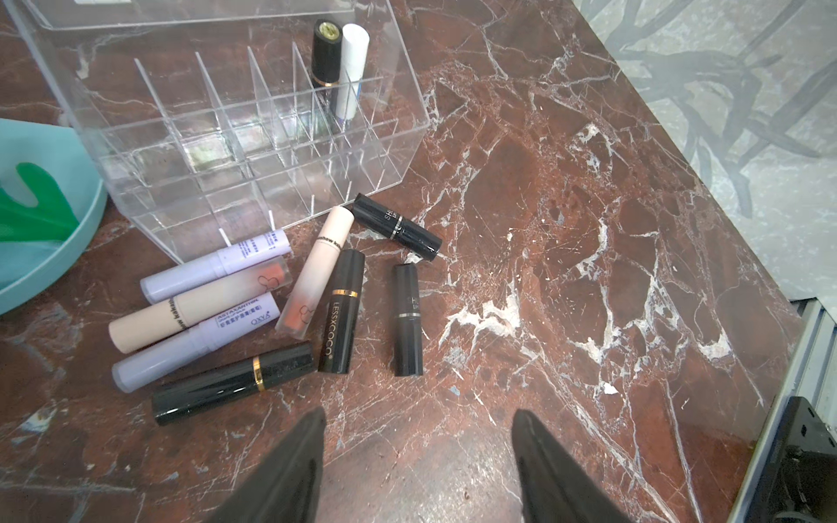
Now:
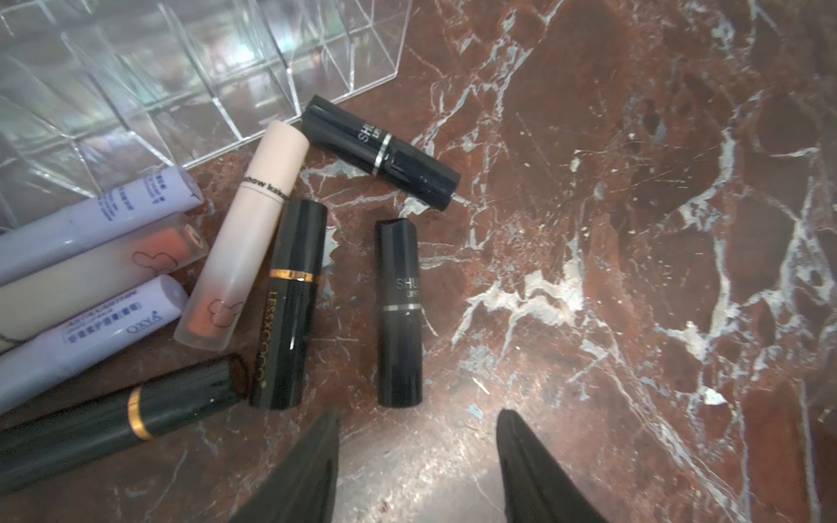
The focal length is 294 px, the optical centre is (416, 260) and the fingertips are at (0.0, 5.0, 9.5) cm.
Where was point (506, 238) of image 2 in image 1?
[470, 279]
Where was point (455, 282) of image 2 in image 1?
[439, 306]
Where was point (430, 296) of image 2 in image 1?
[424, 313]
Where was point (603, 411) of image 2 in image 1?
[538, 395]
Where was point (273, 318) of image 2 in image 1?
[337, 318]
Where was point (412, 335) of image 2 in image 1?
[416, 336]
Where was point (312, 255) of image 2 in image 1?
[357, 282]
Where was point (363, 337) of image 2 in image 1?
[383, 338]
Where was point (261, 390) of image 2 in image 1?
[330, 360]
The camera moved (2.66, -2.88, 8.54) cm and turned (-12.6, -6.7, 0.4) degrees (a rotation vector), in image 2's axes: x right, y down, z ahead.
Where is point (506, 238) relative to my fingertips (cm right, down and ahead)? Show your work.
Same point in image 1: (470, 279)
Lens distortion: small, but non-square pixels can throw off triangulation
Depth ≈ 16.4 cm
Right of the camera = (x − centre x) × depth ÷ focal length = (506 − 416) × 16.4 ÷ 294 = 5.0 cm
Down from the camera = (y − centre y) × depth ÷ focal length = (238 − 260) × 16.4 ÷ 294 = -1.2 cm
Offset = (right, down, depth) − fingertips = (5.0, -1.2, 16.4) − (0.0, 5.0, 9.5) = (5.0, -6.2, 6.9) cm
Between the fingers? no
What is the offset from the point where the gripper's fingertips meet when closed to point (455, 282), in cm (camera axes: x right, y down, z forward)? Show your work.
Same point in image 1: (439, 306)
Lens distortion: small, but non-square pixels can throw off triangulation
Depth ≈ 15.4 cm
Right of the camera = (x − centre x) × depth ÷ focal length = (455 − 416) × 15.4 ÷ 294 = 2.0 cm
Down from the camera = (y − centre y) × depth ÷ focal length = (282 − 260) × 15.4 ÷ 294 = 1.2 cm
Offset = (right, down, depth) − fingertips = (2.0, 1.2, 15.4) − (0.0, 5.0, 9.5) = (2.0, -3.8, 5.9) cm
Between the fingers? no
